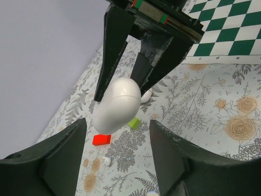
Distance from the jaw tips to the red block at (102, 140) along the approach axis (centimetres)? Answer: 13.0 centimetres
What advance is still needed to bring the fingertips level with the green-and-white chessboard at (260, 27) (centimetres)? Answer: 24.5 centimetres
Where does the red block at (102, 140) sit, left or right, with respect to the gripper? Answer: Left
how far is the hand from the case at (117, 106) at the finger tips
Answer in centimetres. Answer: 1.8 centimetres
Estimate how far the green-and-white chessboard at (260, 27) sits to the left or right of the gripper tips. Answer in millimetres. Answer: Right by 271 millimetres
